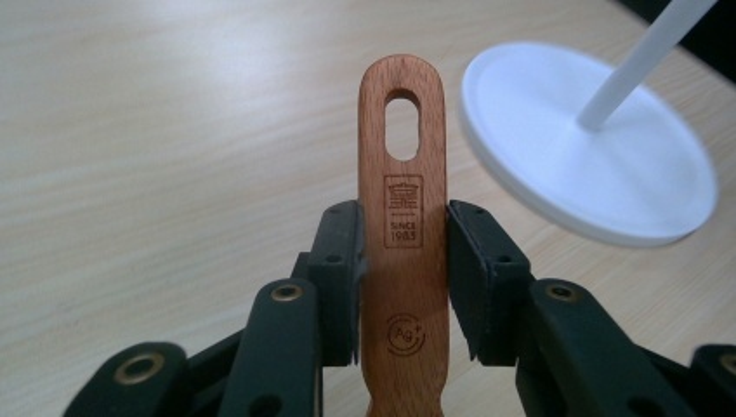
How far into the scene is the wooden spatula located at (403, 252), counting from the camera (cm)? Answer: 9 cm.
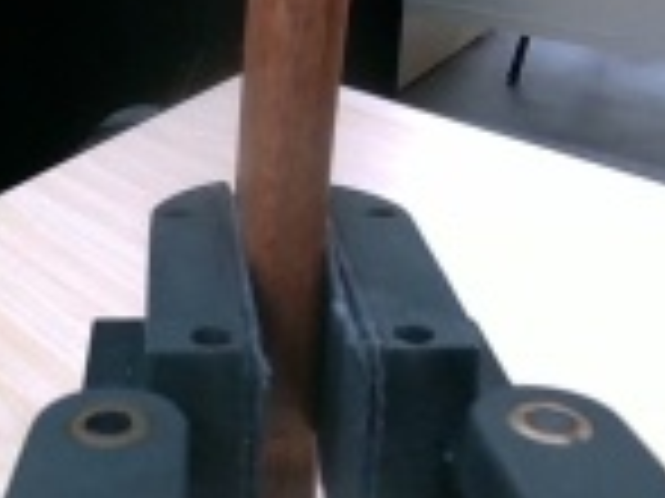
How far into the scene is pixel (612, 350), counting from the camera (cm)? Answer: 46 cm.
